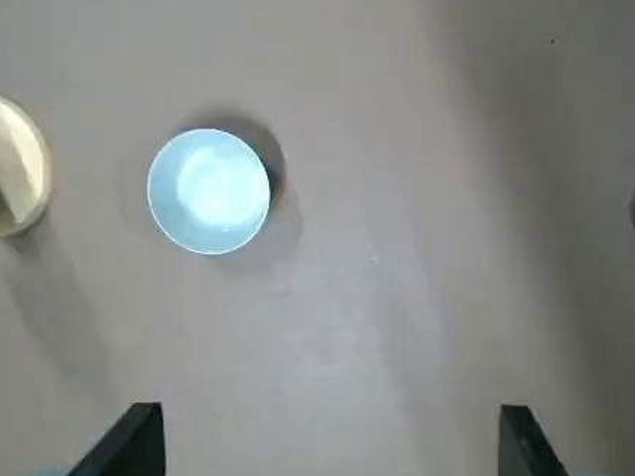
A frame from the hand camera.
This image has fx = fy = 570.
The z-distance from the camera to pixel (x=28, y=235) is 64.1 centimeters.
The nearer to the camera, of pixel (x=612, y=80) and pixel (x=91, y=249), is pixel (x=612, y=80).
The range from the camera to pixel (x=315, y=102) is 56.6 centimeters.
